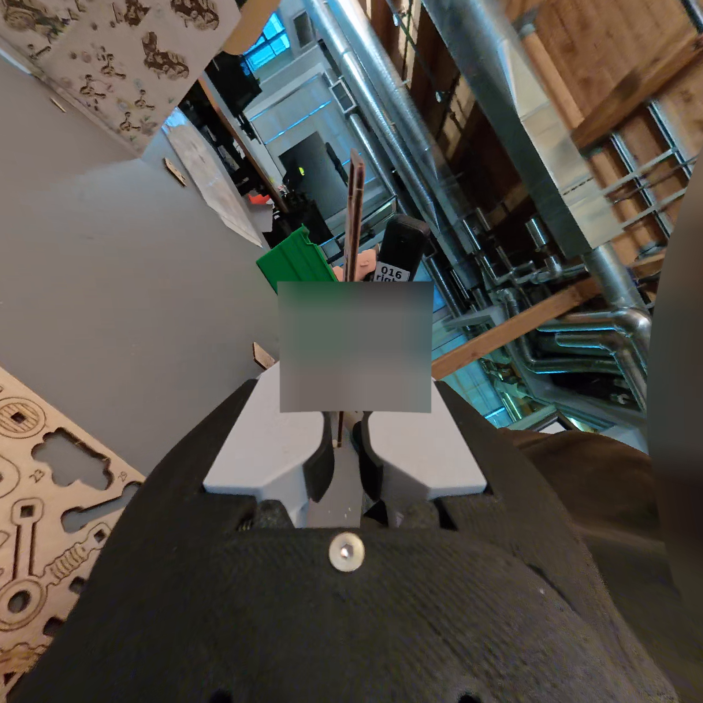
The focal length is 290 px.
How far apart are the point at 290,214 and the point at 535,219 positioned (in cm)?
243.2

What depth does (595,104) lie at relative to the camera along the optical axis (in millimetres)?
2506

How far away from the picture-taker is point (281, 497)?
0.07 meters

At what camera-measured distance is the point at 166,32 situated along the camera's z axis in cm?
24.2

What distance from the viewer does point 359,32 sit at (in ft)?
13.90

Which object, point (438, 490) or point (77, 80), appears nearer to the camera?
point (438, 490)

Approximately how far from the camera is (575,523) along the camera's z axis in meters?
0.27

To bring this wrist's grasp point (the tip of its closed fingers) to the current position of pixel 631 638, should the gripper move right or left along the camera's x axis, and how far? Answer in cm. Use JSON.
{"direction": "right", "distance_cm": 4.2}

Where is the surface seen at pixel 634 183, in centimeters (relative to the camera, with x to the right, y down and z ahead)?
(242.2, -143.7, 252.6)

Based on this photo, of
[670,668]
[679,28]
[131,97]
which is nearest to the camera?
[670,668]

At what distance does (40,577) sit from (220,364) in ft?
0.52

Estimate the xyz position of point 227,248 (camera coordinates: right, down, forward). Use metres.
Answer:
(-0.167, -0.139, 0.397)

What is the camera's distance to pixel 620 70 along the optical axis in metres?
2.24

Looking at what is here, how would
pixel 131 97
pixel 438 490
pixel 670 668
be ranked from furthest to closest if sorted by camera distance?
pixel 131 97 → pixel 670 668 → pixel 438 490

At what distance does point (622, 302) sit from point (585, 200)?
855 mm

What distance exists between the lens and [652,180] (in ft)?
7.85

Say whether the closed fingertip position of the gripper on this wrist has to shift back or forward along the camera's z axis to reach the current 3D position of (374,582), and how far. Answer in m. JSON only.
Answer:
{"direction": "back", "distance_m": 0.106}

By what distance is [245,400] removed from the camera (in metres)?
0.09

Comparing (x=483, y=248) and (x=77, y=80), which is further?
(x=483, y=248)

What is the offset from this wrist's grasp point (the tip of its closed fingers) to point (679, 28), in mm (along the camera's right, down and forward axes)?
(1761, -1721, 1433)

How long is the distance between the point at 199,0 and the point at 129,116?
4.32 inches

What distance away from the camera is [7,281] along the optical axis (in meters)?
0.12

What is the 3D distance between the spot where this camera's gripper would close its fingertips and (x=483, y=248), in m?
4.99

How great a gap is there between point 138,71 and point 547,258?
331.0cm

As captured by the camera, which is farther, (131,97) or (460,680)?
(131,97)

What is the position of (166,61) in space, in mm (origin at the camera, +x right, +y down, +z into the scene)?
(-160, -250, 254)

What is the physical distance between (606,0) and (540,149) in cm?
104.3
